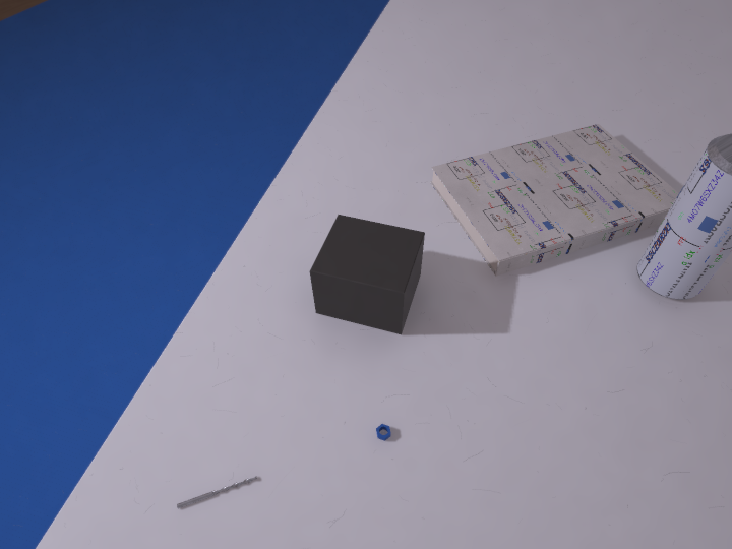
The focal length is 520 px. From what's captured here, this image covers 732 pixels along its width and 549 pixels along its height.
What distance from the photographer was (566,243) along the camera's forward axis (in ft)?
1.519

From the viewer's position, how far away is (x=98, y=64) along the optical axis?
228.8 centimetres

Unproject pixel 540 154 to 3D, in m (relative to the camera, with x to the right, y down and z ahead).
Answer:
(0.181, -0.125, 0.540)

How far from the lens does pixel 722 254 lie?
394 millimetres

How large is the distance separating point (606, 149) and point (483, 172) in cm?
13.7

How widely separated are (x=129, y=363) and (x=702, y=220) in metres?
1.281

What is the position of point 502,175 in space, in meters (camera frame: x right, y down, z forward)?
(0.137, -0.099, 0.519)

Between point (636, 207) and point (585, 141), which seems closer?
point (636, 207)

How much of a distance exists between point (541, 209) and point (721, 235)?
5.76 inches

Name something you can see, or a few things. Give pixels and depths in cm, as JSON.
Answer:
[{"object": "book", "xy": [551, 196], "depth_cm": 49.7}, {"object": "box", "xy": [367, 272], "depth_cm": 39.2}, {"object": "can", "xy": [708, 217], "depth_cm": 37.3}]

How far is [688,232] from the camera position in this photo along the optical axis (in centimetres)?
39.0

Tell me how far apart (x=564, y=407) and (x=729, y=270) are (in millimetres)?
218

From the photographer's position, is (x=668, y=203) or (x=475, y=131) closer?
(x=668, y=203)

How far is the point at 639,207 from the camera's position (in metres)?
0.486

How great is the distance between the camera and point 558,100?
640 millimetres

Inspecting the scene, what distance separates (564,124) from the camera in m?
0.607

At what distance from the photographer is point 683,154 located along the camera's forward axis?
56.8cm

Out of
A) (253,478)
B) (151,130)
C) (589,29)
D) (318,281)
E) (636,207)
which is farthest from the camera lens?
(151,130)
